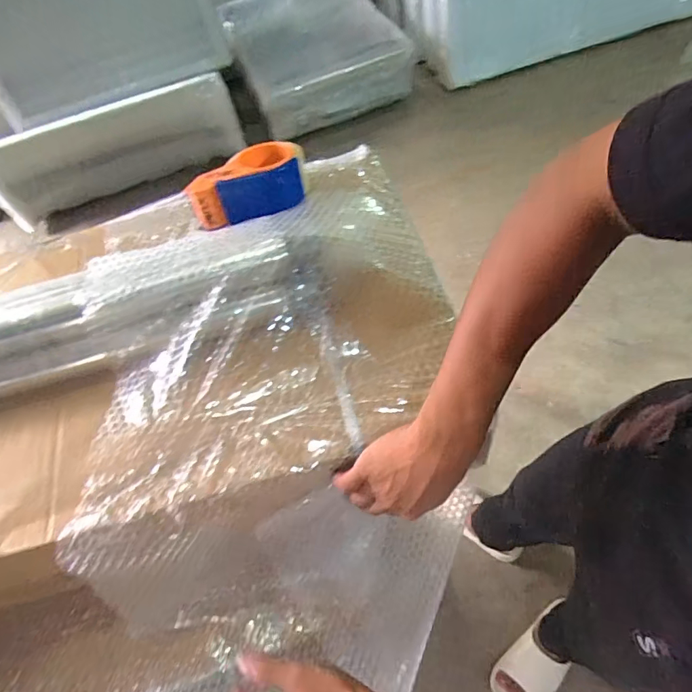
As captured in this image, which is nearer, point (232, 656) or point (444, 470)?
point (444, 470)

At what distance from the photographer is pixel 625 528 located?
0.451 metres

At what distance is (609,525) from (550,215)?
1.112 feet

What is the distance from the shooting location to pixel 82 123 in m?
2.351

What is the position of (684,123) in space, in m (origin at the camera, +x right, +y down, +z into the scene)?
(0.190, -0.125, 0.259)

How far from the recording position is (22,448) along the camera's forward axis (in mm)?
506

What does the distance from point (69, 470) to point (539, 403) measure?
137.5 centimetres

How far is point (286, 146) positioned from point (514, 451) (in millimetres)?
1174

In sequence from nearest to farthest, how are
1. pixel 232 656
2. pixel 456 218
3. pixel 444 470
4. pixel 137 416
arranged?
pixel 444 470 < pixel 137 416 < pixel 232 656 < pixel 456 218

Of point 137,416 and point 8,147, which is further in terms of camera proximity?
point 8,147

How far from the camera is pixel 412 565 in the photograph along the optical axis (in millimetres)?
594

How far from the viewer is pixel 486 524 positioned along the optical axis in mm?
1145

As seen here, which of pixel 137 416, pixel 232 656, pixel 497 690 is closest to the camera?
pixel 137 416

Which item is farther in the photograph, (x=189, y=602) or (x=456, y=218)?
(x=456, y=218)

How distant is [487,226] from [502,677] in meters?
1.510

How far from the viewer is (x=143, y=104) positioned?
7.701 feet

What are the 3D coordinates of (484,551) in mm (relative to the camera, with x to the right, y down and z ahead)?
(388, 579, 1298)

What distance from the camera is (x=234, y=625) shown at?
0.578 m

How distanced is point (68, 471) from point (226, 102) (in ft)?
8.191

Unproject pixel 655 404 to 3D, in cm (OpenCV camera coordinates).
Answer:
(34.8, 6.6, 51.8)

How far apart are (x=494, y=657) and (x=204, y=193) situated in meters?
1.286

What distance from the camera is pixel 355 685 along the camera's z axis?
0.450m

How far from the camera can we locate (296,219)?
58.8cm
